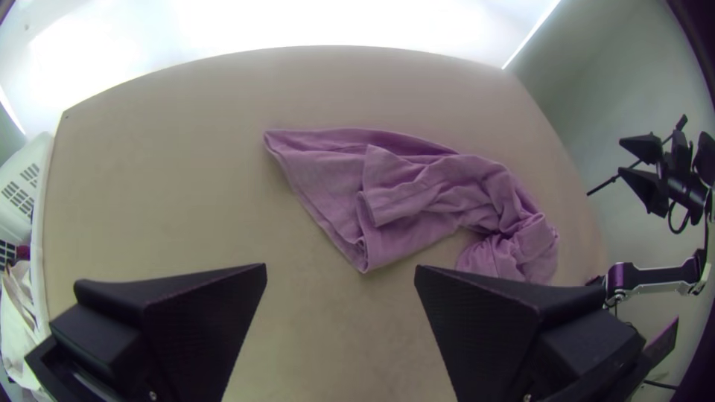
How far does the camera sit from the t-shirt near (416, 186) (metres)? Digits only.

0.30

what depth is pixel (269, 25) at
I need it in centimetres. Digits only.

52

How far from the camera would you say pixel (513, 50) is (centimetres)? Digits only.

78

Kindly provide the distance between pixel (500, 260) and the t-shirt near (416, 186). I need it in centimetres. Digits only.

14

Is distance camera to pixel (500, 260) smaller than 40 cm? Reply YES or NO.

YES

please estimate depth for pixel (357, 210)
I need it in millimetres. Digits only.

289

